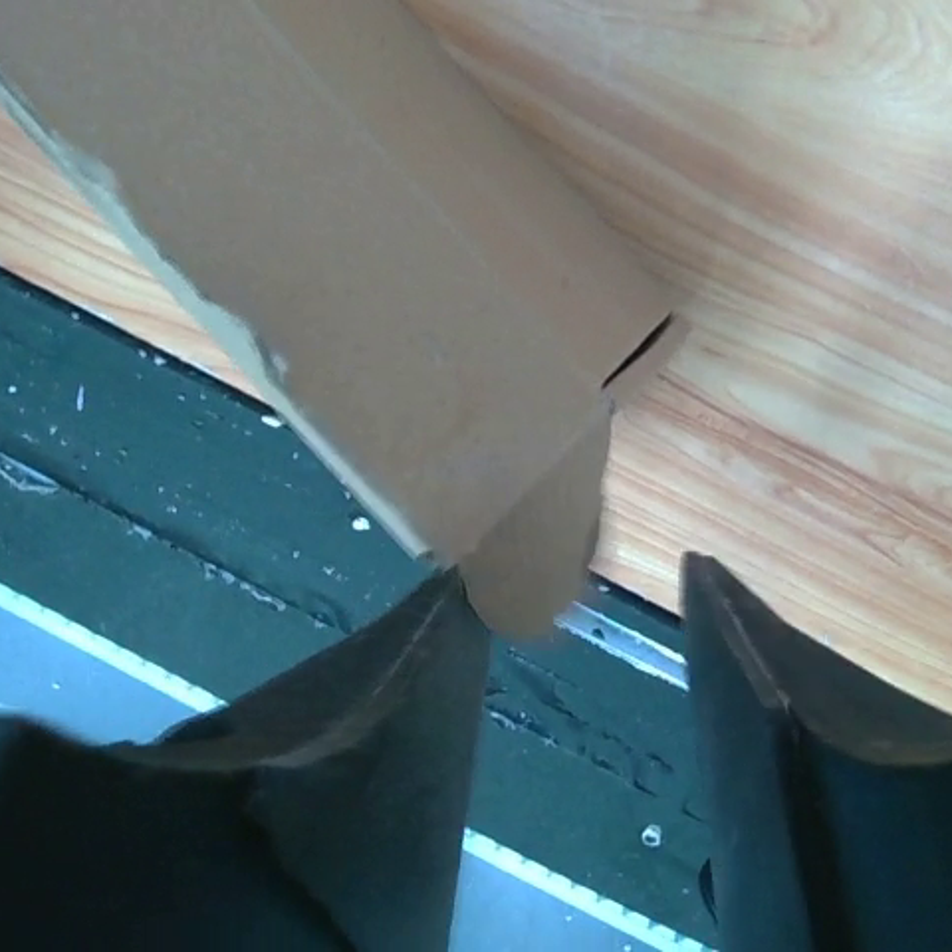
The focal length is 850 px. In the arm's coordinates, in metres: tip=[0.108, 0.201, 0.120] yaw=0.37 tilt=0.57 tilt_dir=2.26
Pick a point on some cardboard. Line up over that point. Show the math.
Cardboard: pixel (393, 262)
Where the gripper would land: (649, 410)
Error right in the picture ≈ -0.027 m
Error up in the picture ≈ 0.052 m
Picture right, in the arm's axes = (cos(yaw), sin(yaw)) = (cos(0.37), sin(0.37)) = (0.932, 0.362)
Picture up, in the arm's axes = (-sin(yaw), cos(yaw)) = (-0.362, 0.932)
Move = error right × picture right + error up × picture up = -0.027 × (0.932, 0.362) + 0.052 × (-0.362, 0.932) = (-0.044, 0.039) m
New position = tip + move = (0.108, 0.201) + (-0.044, 0.039) = (0.064, 0.240) m
Length of the move = √((-0.044)² + 0.039²) = 0.059 m
Lined up to begin with (within 0.02 m)? 0.059 ≥ 0.02, so no
